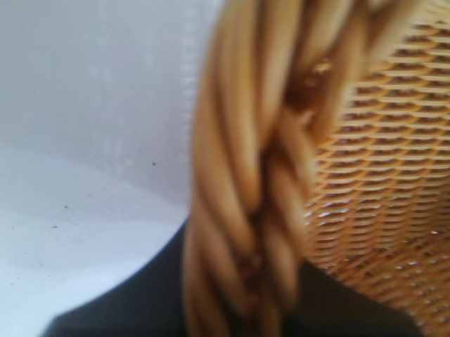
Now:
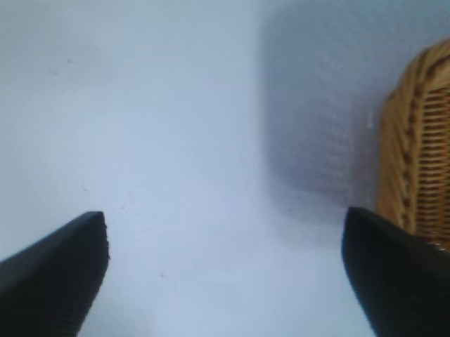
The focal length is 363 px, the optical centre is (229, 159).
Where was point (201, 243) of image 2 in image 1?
out of view
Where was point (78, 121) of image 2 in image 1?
out of view
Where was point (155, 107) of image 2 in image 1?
out of view
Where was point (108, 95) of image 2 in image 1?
out of view
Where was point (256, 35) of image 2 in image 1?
out of view
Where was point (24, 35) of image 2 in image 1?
out of view
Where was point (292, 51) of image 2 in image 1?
out of view
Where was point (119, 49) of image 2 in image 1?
out of view
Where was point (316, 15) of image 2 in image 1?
out of view
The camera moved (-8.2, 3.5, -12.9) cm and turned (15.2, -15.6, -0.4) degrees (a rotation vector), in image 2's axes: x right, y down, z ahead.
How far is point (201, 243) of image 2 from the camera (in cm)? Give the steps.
Same point in image 1: out of view, so can't triangulate
Depth ≈ 30.5 cm
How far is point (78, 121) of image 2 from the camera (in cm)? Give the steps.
Same point in image 1: out of view, so can't triangulate
Depth ≈ 27.7 cm
